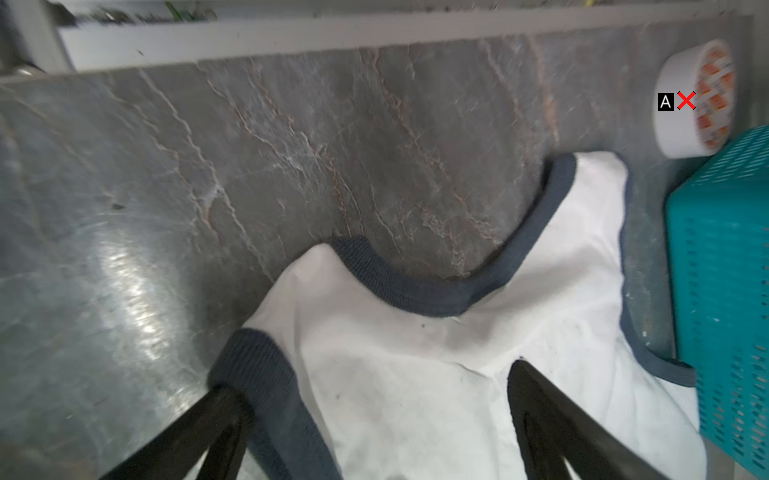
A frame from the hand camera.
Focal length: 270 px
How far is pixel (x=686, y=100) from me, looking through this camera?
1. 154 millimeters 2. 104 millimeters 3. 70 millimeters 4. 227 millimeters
4. 227 millimeters
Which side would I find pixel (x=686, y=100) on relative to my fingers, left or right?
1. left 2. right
2. right
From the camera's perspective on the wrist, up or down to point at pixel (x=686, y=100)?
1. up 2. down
1. up
